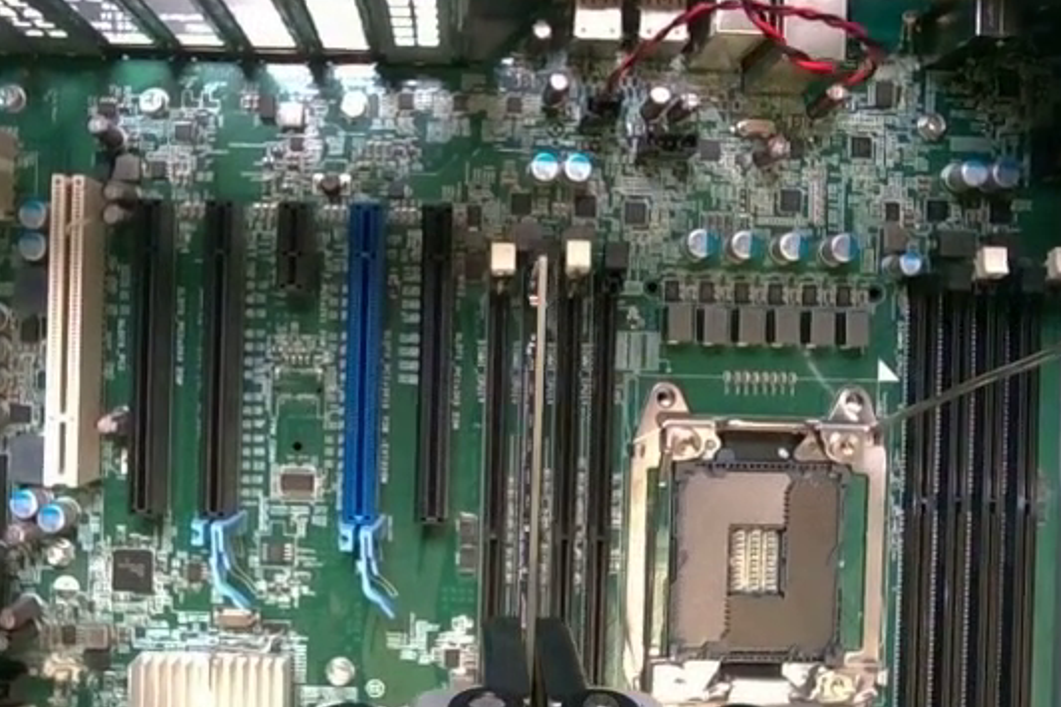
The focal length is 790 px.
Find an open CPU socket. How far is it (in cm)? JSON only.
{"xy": [759, 538], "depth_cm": 23.0}
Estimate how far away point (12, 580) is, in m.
0.23
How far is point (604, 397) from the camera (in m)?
0.23
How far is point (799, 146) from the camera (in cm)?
23.0
